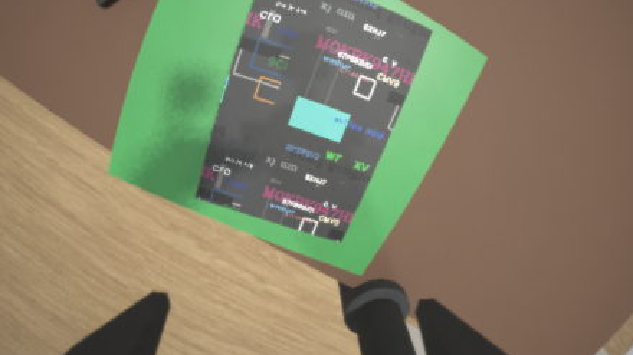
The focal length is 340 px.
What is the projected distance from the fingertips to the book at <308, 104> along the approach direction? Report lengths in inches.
10.2
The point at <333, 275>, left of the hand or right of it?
right
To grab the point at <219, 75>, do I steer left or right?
left
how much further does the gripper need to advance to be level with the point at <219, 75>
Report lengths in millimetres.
274
